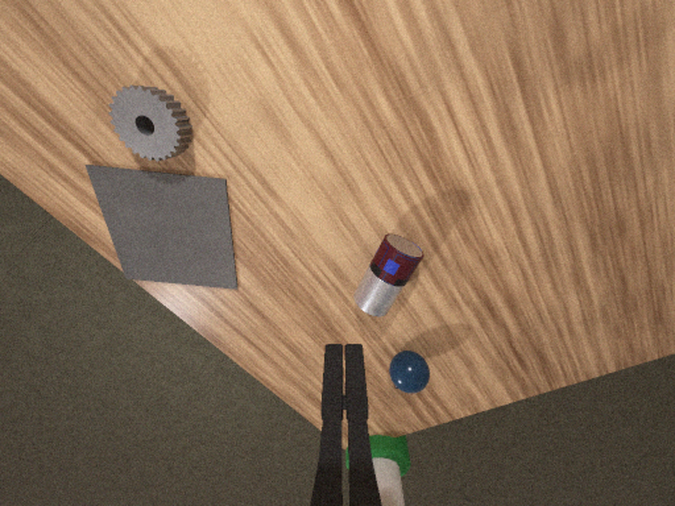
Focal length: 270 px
farther from viewpoint the gear at <141, 128> vs the ball at <409, 372> ... ball
depth of the battery at <388, 274> (mm) ... 201
the tile at <168, 225> z distance from camera (mm) ... 219
